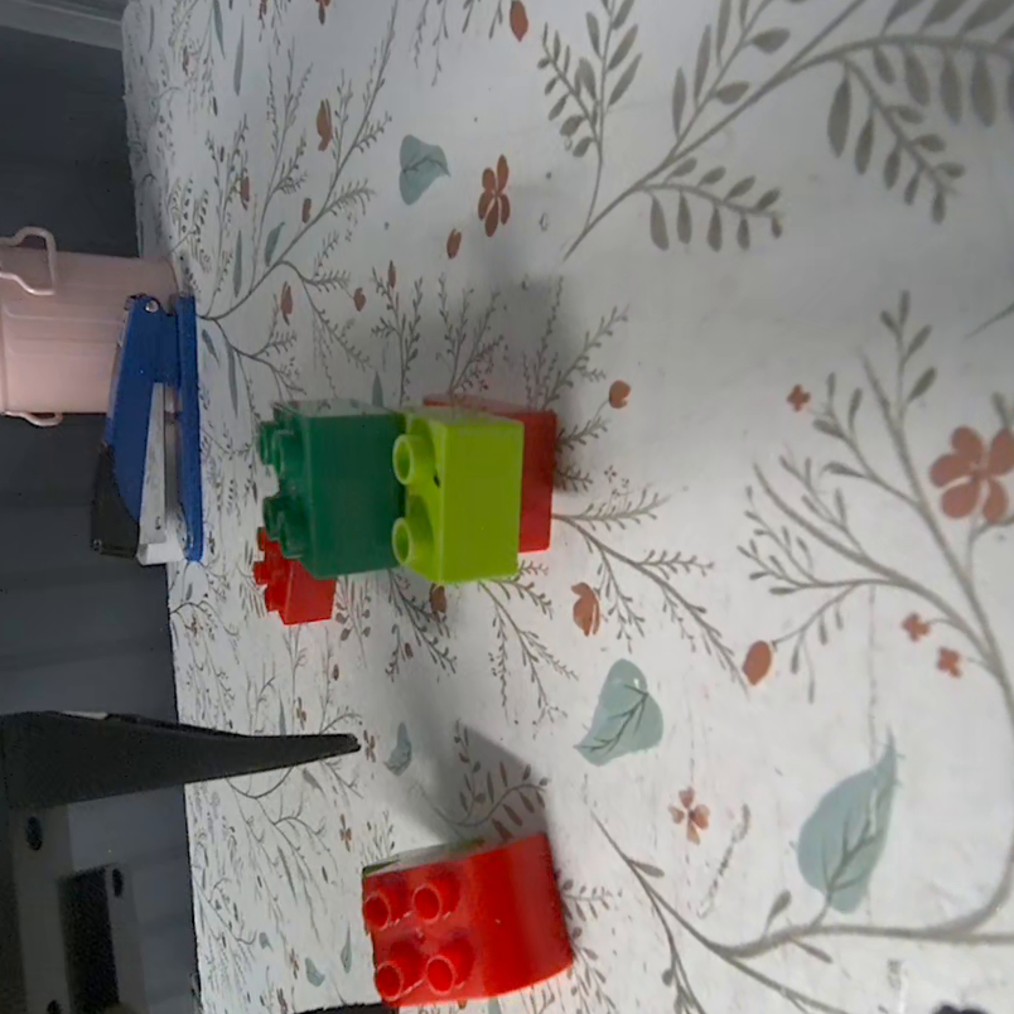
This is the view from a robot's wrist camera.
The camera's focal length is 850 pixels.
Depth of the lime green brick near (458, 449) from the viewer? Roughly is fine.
Somewhere near 17 cm.

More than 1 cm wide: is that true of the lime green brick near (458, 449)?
Yes.

